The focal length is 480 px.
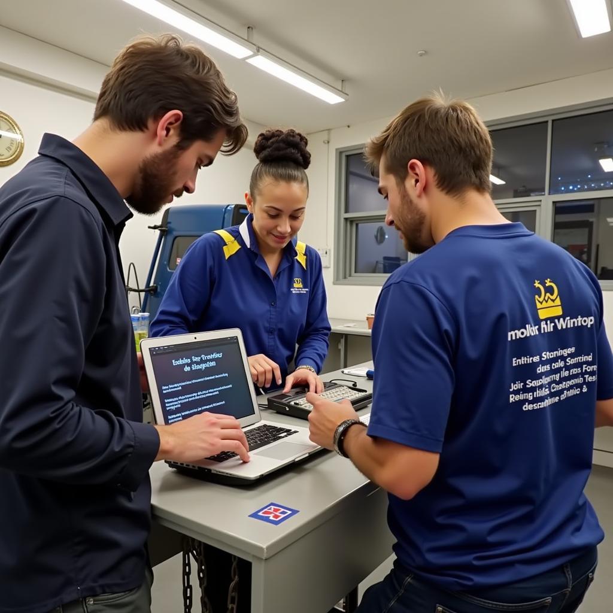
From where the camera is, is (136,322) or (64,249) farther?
(136,322)

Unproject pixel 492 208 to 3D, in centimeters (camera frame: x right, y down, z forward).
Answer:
(34, -18, 88)

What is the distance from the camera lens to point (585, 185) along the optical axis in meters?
3.68

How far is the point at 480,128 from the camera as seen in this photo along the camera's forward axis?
90cm

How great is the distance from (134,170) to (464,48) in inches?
124

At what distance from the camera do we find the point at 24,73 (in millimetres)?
3279

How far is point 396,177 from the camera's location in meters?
0.92

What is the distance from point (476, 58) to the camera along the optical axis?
3344 mm

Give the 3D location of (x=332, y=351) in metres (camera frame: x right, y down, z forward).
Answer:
(0.25, 0.43, 4.49)

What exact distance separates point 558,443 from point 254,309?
0.97 m

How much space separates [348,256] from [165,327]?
12.6 ft

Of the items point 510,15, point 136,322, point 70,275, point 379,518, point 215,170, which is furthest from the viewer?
point 215,170

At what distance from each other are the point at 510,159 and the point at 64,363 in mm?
4307

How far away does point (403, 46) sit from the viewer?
10.5ft

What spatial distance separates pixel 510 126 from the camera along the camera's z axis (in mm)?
4035

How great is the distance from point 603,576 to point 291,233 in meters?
2.02

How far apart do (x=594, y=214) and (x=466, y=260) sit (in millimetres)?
3586

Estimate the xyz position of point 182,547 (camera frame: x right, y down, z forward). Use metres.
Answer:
(-0.29, 0.56, 1.11)

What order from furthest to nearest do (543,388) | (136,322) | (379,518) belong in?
1. (136,322)
2. (379,518)
3. (543,388)

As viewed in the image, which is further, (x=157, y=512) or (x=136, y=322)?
(x=136, y=322)

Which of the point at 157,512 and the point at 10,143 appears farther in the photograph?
the point at 10,143

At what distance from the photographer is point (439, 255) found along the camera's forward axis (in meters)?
0.76

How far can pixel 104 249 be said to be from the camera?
0.69 meters
